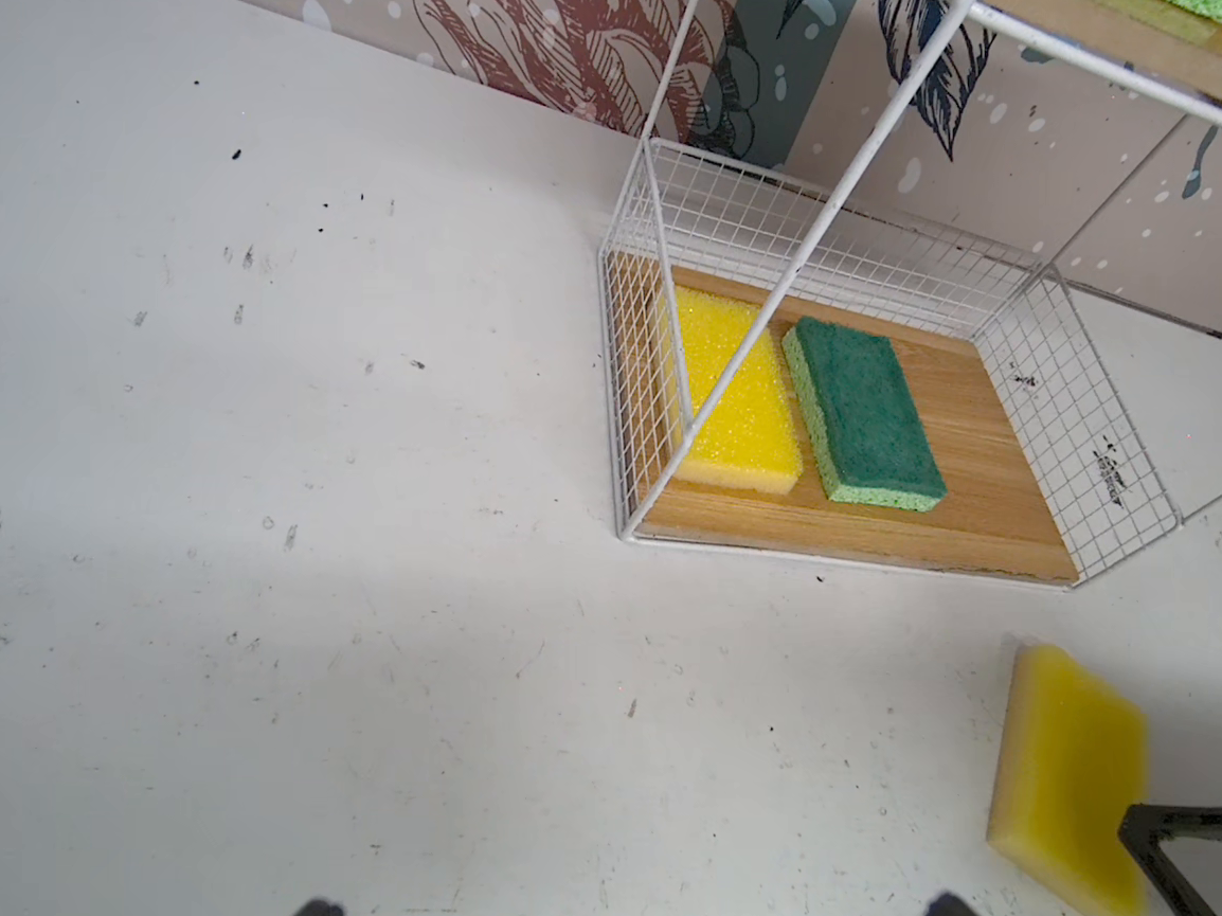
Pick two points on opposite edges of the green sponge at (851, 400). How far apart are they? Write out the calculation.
True span: about 11.8 cm
Edges: (823, 322), (891, 507)
Span in the image = sqrt((891 - 823)^2 + (507 - 322)^2) = 197 px
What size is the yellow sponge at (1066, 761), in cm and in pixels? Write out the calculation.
True span: about 11.8 cm
Edges: (1066, 901), (1067, 654)
Span in the image = sqrt((1067 - 1066)^2 + (901 - 654)^2) = 247 px
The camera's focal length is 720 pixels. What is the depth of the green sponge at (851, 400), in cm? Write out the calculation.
Depth = focal length * true span / span in the image = 720 * 11.8 / 197 = 43.1 cm
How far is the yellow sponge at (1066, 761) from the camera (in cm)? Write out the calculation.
Depth = focal length * true span / span in the image = 720 * 11.8 / 247 = 34.4 cm
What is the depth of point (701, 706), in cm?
32.3
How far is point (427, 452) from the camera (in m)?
0.341
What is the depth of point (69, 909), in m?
0.217
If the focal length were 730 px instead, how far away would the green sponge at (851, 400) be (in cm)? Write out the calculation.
Depth = focal length * true span / span in the image = 730 * 11.8 / 197 = 43.7 cm
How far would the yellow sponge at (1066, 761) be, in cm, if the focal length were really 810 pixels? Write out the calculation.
Depth = focal length * true span / span in the image = 810 * 11.8 / 247 = 38.7 cm
